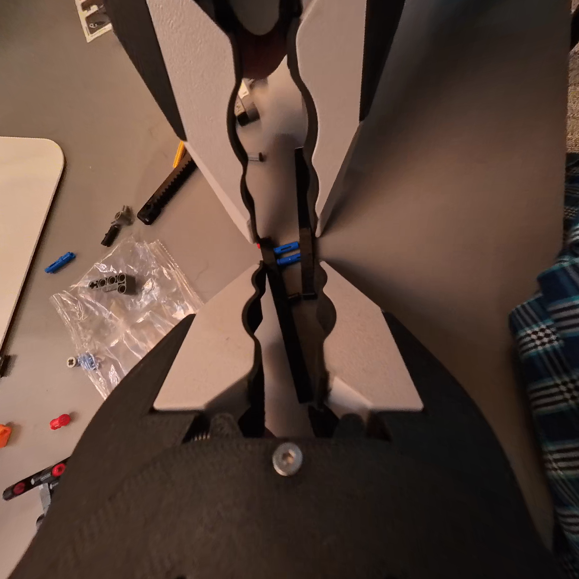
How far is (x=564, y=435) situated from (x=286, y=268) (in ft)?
0.464

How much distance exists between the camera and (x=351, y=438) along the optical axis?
0.056 meters

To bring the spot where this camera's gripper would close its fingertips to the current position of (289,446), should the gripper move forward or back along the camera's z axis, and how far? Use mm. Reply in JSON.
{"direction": "back", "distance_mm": 100}

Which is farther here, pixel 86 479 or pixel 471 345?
pixel 471 345

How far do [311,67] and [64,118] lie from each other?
252mm

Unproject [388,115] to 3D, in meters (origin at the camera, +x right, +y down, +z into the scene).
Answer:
(0.066, -0.116, 0.162)

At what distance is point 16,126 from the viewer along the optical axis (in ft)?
0.738

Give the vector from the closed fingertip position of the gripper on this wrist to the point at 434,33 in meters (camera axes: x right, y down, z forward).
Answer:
(0.099, -0.160, 0.014)

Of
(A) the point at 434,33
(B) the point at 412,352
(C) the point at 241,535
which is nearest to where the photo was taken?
(C) the point at 241,535

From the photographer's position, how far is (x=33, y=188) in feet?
0.671

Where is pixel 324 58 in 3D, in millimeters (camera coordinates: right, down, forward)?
(13, -85, 89)

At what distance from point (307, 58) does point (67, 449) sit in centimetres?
25.7

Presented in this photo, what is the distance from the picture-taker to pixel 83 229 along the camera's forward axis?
0.629 feet

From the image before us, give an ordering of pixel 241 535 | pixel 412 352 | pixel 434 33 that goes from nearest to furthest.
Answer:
pixel 241 535 < pixel 412 352 < pixel 434 33

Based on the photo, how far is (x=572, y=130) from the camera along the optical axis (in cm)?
77.4

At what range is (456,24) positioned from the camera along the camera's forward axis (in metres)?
0.164

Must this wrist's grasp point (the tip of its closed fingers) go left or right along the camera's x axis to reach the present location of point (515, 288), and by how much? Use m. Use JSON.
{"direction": "right", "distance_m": 0.123}

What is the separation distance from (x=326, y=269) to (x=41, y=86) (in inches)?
12.89

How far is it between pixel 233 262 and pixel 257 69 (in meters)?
0.105

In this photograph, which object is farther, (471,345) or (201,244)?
(201,244)

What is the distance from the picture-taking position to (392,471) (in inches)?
1.85

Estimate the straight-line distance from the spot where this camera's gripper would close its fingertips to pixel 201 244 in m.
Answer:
0.067

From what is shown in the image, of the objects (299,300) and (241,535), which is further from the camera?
(299,300)

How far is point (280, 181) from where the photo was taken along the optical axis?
16.9 cm

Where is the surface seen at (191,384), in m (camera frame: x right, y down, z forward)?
(-0.027, 0.026, 0.068)

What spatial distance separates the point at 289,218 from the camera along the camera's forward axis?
163mm

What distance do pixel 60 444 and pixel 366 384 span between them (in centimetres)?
21.5
